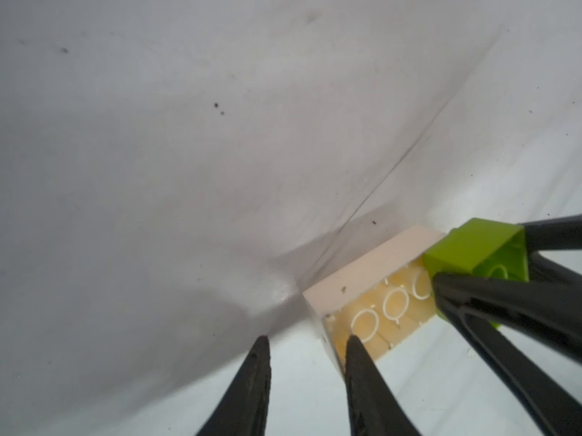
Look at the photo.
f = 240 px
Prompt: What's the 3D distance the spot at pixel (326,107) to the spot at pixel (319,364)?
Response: Around 109mm.

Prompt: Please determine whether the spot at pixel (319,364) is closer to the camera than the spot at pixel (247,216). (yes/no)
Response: No.

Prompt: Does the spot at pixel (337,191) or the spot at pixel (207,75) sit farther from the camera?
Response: The spot at pixel (337,191).

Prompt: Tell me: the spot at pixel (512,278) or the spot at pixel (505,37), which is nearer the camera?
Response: The spot at pixel (512,278).

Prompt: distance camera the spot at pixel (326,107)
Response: Around 96mm.

